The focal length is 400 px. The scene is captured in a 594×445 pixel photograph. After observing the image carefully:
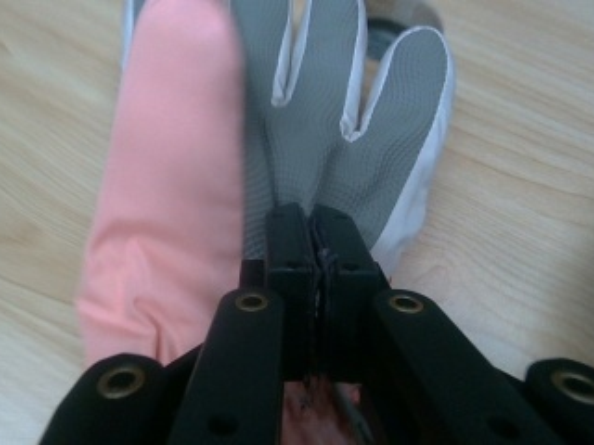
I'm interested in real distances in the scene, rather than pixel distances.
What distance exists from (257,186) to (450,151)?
8.9 centimetres

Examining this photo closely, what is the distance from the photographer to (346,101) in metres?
0.14

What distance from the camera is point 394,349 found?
6.3 centimetres

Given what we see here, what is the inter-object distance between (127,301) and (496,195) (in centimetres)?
14.0

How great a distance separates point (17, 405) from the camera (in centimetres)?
11.9

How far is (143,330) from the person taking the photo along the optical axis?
11.2 cm

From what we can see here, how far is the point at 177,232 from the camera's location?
0.402 ft

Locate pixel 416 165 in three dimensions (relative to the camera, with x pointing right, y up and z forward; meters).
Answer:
(0.036, 0.017, 0.126)

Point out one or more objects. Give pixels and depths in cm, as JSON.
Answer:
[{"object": "pink glove", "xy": [171, 186], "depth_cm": 12.5}, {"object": "grey-and-white glove", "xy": [336, 121], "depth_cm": 13.6}]

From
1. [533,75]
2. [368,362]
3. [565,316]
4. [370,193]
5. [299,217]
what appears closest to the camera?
[368,362]

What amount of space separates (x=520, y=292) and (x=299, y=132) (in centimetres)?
9.5

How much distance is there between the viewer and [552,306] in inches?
5.74

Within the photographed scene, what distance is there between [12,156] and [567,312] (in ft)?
0.71

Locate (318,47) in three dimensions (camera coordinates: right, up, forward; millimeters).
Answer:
(7, 64, 147)

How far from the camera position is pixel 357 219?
0.393 feet

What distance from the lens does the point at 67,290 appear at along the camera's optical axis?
134mm

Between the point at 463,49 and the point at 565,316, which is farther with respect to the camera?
the point at 463,49
